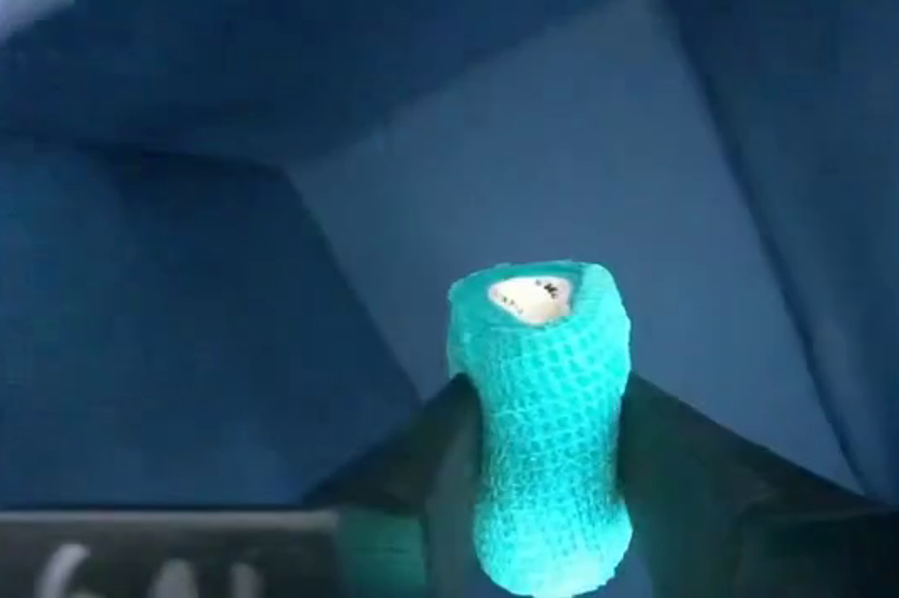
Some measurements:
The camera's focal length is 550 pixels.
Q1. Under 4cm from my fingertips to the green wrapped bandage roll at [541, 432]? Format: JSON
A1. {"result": true}

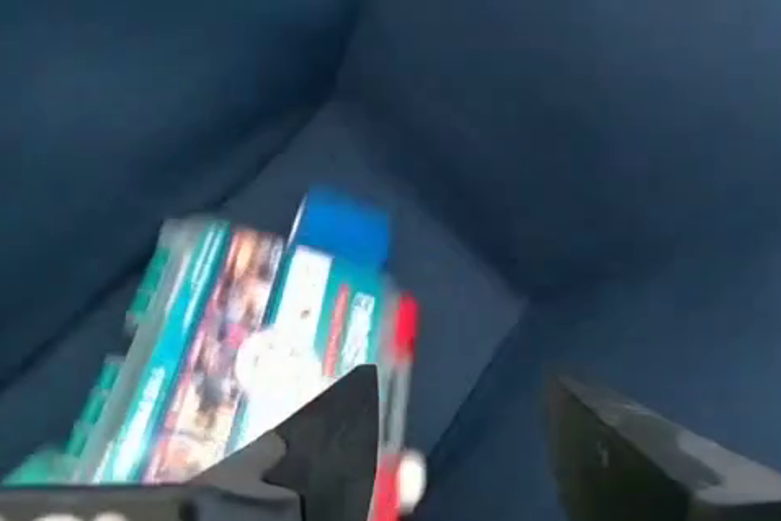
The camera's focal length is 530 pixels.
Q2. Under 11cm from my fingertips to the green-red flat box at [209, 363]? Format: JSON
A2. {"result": false}

